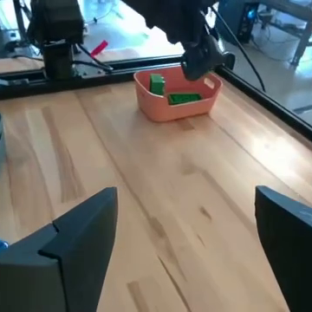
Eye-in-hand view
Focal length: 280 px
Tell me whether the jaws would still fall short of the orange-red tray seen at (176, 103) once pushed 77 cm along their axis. No
